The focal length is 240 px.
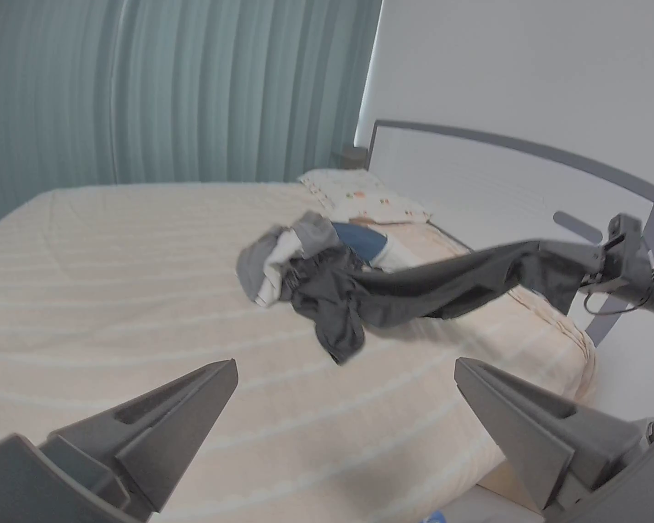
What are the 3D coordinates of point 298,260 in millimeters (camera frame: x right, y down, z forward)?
(-60, -3, 497)

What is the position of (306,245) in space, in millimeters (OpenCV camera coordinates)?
(-41, -31, 481)

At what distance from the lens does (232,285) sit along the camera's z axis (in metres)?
0.509

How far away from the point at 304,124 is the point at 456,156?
1.125 metres

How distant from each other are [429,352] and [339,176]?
1.041 meters

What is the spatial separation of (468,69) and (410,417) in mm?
1171

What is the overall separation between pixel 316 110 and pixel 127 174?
54.16 inches

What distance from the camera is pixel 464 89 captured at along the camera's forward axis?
733mm

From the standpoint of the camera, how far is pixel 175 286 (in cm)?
47.3

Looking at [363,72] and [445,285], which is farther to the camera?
[363,72]

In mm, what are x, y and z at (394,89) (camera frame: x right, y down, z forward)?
(385, -1010, 1157)

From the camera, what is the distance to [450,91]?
2.629 ft

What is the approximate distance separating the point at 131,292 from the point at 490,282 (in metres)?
0.653

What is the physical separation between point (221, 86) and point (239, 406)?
1662 millimetres

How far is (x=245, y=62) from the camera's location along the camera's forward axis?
1159 mm

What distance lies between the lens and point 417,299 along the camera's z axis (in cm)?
37.8

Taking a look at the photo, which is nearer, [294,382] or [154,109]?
[294,382]

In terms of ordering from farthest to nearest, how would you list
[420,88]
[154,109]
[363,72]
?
[363,72]
[154,109]
[420,88]

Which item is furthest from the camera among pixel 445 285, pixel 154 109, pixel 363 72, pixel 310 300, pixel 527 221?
pixel 363 72

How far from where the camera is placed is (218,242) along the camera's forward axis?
2.172 feet

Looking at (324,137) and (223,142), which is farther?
(324,137)

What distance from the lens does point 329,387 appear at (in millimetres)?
338

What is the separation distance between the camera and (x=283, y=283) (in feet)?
1.591
